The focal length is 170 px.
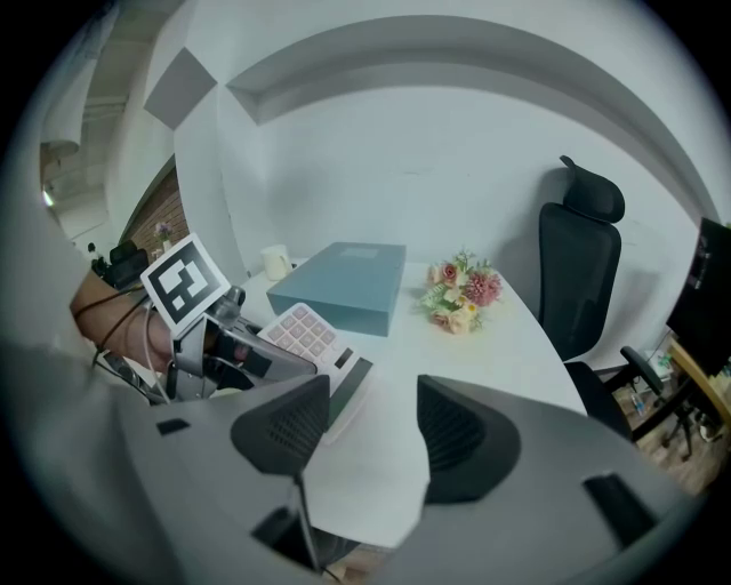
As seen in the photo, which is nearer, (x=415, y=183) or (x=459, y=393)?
(x=459, y=393)

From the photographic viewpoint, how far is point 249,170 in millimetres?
497

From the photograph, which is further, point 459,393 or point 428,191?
point 428,191

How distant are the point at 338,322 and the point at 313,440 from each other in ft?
0.717

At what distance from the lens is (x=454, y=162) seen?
42.6 cm

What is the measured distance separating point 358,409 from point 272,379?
113 mm

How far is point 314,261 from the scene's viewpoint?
0.435 m

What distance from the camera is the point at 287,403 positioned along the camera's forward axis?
2.70 inches

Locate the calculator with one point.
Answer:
[299, 328]

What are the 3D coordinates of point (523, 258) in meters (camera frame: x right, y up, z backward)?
(0.562, 0.113, -0.502)

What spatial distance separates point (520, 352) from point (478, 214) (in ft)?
1.459

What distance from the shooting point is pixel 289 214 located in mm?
624

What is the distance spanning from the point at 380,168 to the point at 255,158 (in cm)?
50.3

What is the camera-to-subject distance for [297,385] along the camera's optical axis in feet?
0.288

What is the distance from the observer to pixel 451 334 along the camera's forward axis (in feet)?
0.939

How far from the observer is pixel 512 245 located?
0.494 meters

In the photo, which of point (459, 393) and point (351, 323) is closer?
point (459, 393)

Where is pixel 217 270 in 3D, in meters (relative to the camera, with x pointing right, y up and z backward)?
(-0.134, 0.017, -0.121)
